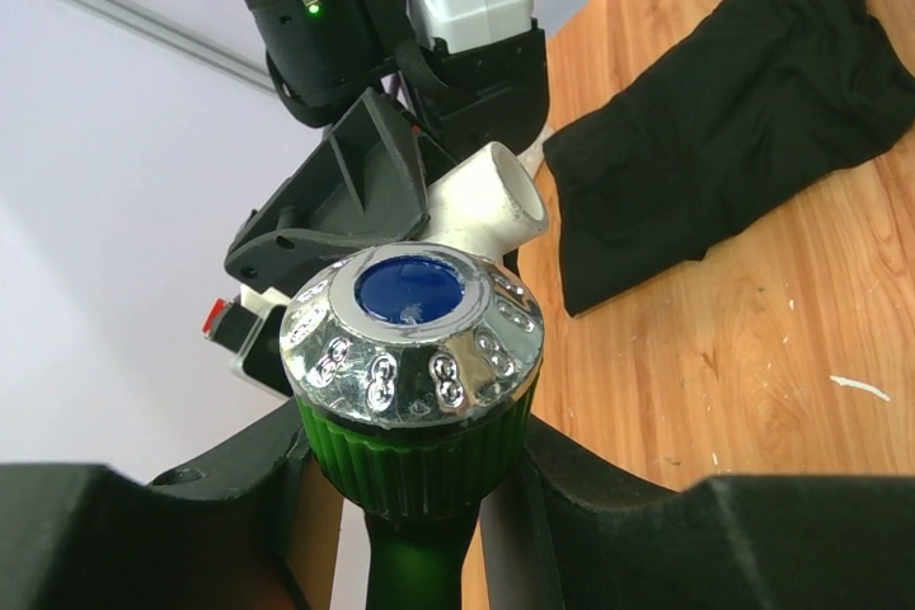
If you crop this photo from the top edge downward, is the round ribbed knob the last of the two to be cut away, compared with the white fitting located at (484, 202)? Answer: yes
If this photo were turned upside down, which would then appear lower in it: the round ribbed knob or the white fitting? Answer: the white fitting
